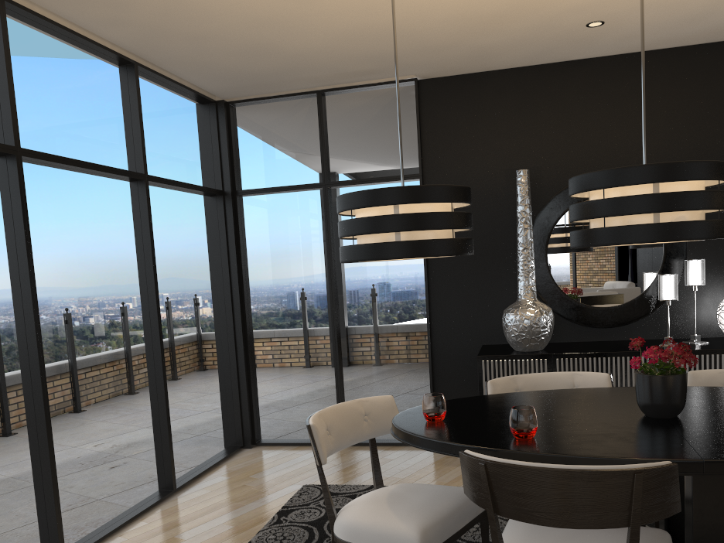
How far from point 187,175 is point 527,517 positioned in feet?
12.3

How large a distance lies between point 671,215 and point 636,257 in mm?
2603

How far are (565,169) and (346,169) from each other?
159 cm

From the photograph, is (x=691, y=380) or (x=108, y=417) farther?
(x=108, y=417)

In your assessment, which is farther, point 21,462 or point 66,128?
point 66,128

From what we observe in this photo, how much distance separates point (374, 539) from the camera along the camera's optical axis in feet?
8.19

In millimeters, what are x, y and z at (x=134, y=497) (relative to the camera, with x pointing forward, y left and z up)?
(3981, 1366, -1356)

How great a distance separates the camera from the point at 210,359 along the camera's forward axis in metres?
5.06

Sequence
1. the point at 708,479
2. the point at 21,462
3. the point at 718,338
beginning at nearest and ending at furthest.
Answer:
the point at 708,479
the point at 21,462
the point at 718,338

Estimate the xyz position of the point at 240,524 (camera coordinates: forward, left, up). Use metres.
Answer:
(3.72, 0.68, -1.42)

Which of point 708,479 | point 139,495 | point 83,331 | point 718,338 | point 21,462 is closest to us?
point 708,479

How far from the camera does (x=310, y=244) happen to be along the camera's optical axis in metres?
5.36

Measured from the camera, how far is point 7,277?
10.4 feet

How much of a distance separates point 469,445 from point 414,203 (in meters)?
0.88

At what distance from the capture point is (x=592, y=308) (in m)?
4.88

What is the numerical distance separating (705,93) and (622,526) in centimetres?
376

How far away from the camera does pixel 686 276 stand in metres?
4.55

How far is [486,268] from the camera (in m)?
5.07

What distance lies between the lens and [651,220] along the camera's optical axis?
2.38 m

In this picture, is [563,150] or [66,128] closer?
[66,128]

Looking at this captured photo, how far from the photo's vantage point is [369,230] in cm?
255

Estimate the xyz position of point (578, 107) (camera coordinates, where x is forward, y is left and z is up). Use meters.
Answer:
(4.91, -1.51, 1.14)

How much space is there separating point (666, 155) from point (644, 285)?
34.9 inches
